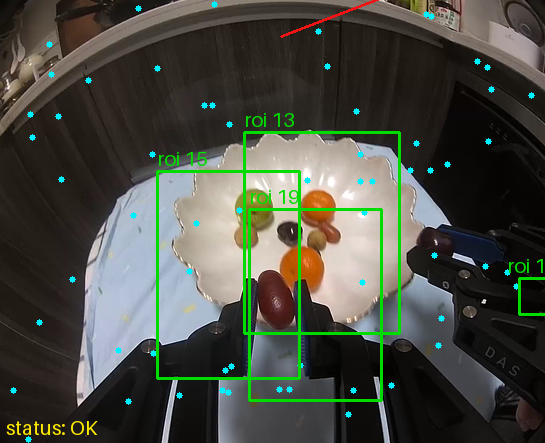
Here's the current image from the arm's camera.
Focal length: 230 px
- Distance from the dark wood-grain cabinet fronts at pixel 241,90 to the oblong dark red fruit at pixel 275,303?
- 48.6 centimeters.
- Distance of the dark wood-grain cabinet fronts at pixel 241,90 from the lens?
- 44.8 centimeters.
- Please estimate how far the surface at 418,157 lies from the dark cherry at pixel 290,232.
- 71.6 centimeters.
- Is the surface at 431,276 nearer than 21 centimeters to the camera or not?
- Yes.
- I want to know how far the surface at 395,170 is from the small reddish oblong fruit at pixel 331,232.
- 20.1 centimeters.
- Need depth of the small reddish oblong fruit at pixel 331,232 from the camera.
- 26.6 centimeters.
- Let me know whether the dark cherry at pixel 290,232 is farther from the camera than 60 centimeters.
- No.
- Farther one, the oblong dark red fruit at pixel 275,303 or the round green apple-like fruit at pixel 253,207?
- The round green apple-like fruit.
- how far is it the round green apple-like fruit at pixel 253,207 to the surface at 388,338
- 21.6 centimeters.
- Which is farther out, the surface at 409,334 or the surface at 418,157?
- The surface at 418,157.
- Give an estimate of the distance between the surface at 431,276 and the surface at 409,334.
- 13.9 centimeters.
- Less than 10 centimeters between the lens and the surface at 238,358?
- Yes.
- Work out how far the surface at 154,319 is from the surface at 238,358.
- 21.4 centimeters.
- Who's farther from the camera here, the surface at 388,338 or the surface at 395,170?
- The surface at 395,170.
